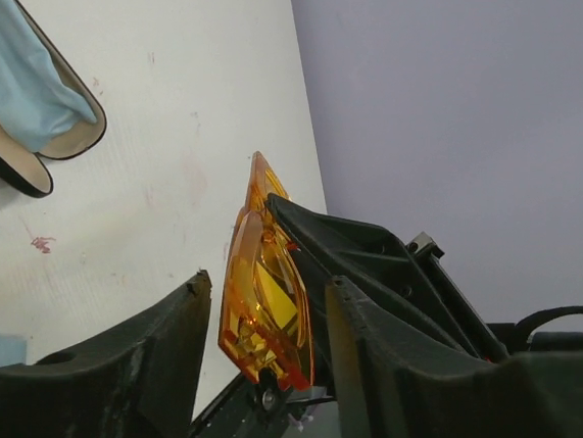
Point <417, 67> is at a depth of 71 cm.
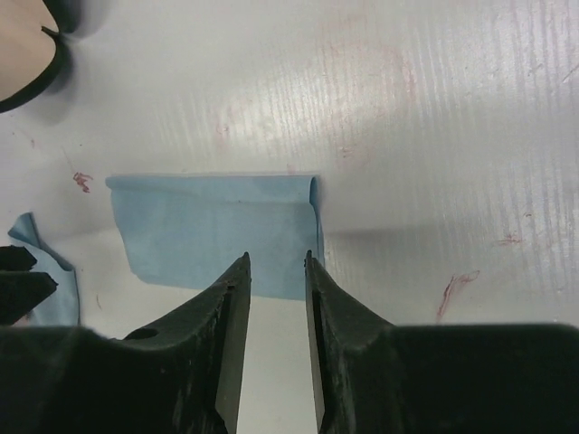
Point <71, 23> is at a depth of 19 cm.
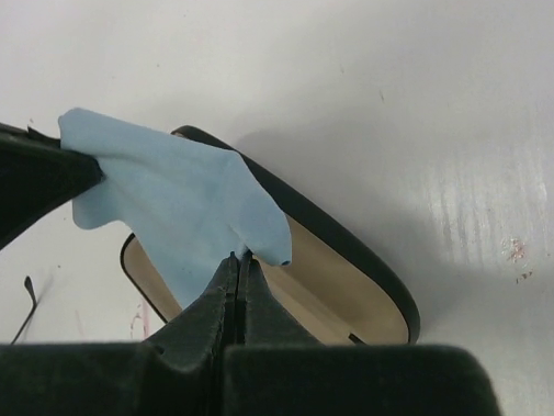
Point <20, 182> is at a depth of 15 cm.
